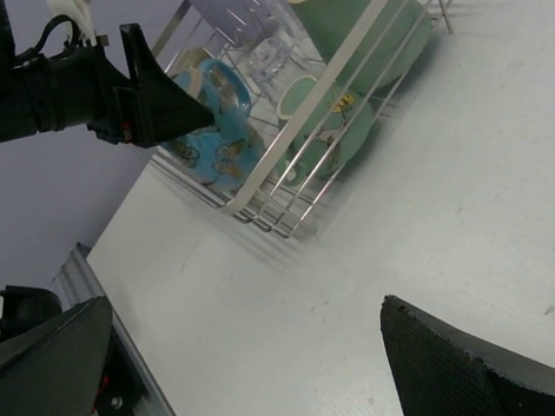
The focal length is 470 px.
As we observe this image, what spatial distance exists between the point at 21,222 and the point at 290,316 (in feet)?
1.811

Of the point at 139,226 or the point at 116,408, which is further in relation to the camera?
the point at 139,226

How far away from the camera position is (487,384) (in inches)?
3.24

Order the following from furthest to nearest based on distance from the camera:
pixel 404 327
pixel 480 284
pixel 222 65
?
pixel 222 65 > pixel 480 284 > pixel 404 327

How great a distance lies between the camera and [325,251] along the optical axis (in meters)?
0.428

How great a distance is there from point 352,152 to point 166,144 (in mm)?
182

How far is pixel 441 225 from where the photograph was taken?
0.366 m

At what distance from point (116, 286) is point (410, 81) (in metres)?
0.469

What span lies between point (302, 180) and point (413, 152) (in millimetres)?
100

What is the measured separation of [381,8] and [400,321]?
1.008 feet

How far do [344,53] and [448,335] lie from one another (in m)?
0.303

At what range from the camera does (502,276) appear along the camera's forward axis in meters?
0.319

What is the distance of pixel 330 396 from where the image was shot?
355 millimetres

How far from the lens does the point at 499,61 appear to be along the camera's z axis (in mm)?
405

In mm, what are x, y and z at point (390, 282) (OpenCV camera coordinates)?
(89, 59, 371)

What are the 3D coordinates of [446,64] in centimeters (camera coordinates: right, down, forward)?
(15.3, -13.0, 44.1)

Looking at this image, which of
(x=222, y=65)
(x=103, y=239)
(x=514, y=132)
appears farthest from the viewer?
(x=103, y=239)

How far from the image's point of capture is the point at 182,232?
59.9 cm

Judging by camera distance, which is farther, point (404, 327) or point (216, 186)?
point (216, 186)

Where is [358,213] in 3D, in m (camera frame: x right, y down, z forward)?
(0.073, 0.006, 0.424)

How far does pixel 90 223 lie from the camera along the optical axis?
31.88 inches

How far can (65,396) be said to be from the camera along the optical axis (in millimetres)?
106

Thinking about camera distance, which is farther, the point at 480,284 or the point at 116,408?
the point at 116,408
